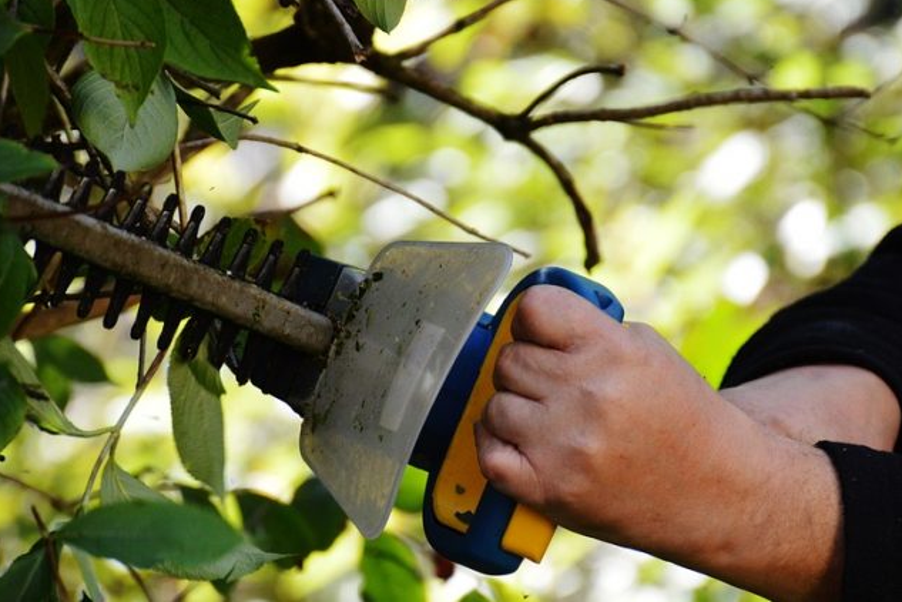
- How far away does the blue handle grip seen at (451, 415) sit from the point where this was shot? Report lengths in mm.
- About 1149 millimetres.
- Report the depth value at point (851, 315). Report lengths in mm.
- About 1536 millimetres.
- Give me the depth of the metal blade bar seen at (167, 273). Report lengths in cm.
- About 104.2 centimetres.
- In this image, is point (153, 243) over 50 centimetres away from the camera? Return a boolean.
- True
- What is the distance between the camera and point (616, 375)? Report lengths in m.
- About 1.092 metres.
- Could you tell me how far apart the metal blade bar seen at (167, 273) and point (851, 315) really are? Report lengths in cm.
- About 64.5 centimetres.
